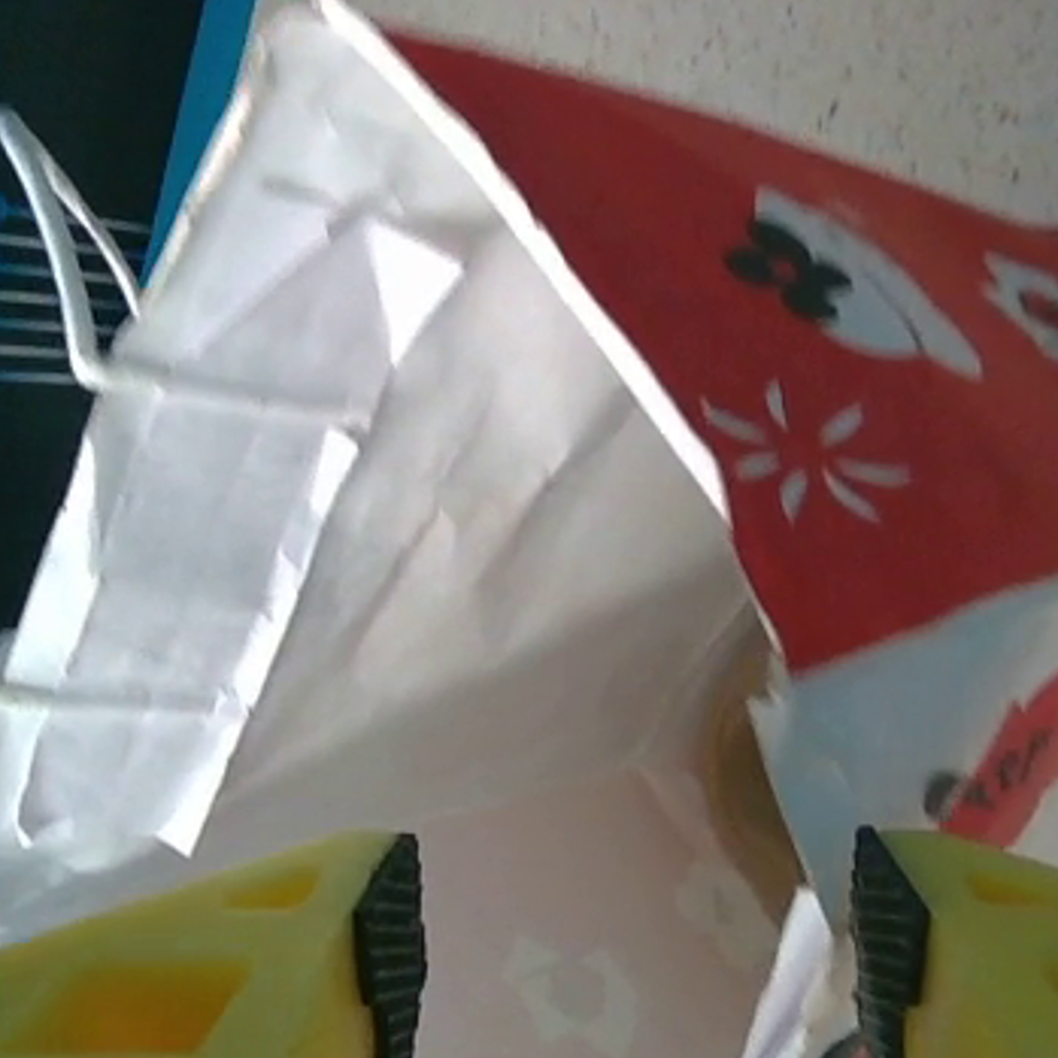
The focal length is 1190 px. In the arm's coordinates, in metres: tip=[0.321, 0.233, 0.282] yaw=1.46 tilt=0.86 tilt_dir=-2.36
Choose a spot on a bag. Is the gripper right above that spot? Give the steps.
Bag: pixel (589, 477)
Where the gripper would land: (1029, 738)
Error right in the picture ≈ -0.121 m
Error up in the picture ≈ 0.035 m
Picture right, in the arm's axes = (cos(yaw), sin(yaw)) = (cos(1.46), sin(1.46)) = (0.111, 0.994)
Picture up, in the arm's axes = (-sin(yaw), cos(yaw)) = (-0.994, 0.111)
Move = error right × picture right + error up × picture up = -0.121 × (0.111, 0.994) + 0.035 × (-0.994, 0.111) = (-0.048, -0.116) m
New position = tip + move = (0.321, 0.233) + (-0.048, -0.116) = (0.273, 0.117) m
Distance to move = √((-0.048)² + (-0.116)²) = 0.126 m
Lined up (within 0.02 m)? 0.126 ≥ 0.02, so no
